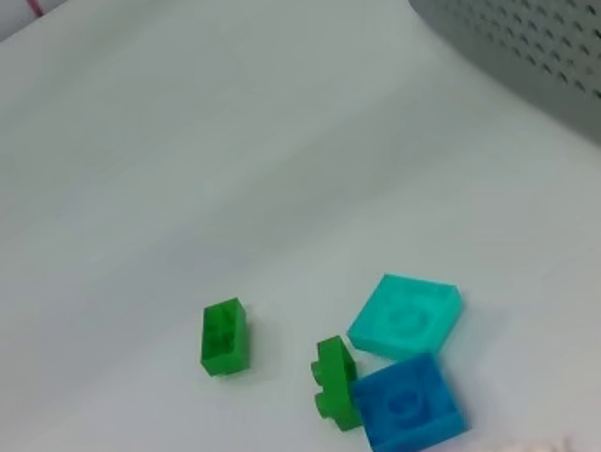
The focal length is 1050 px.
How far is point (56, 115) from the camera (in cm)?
68.1
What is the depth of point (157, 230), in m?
0.528
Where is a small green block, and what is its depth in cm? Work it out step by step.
Location: (223, 322)
Opposite edges: (202, 336), (247, 336)
Size in the image = 247 - 202 = 45 px
Real size ≈ 1.9 cm
Distance from the camera = focal length * real size / size in the image = 1050 * 1.9 / 45 = 44.3 cm
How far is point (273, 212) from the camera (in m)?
0.495
